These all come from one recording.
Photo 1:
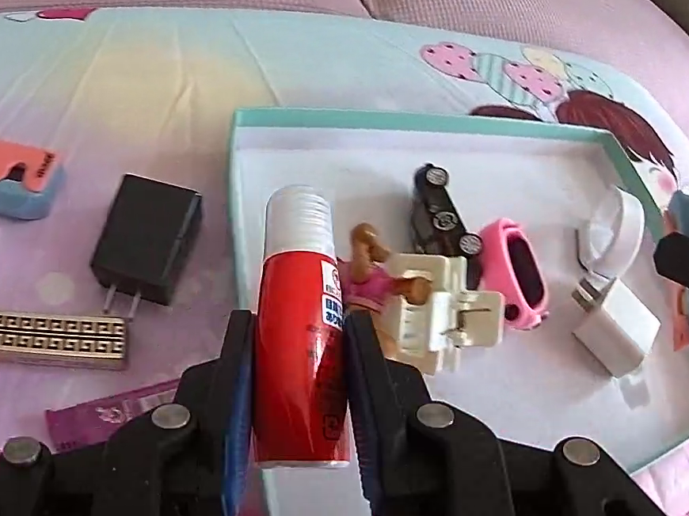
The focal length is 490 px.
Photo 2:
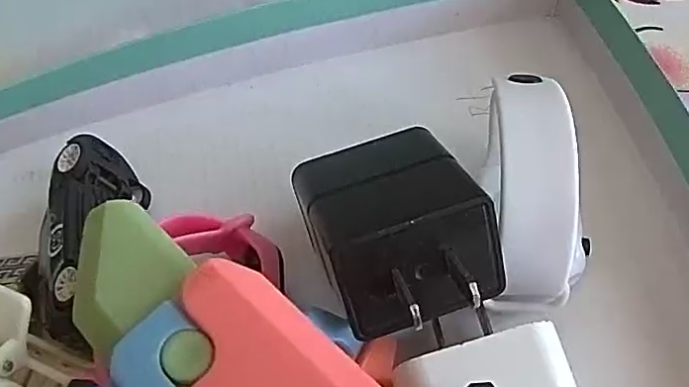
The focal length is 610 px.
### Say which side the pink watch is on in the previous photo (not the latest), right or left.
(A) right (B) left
(A)

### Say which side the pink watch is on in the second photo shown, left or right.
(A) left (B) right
(A)

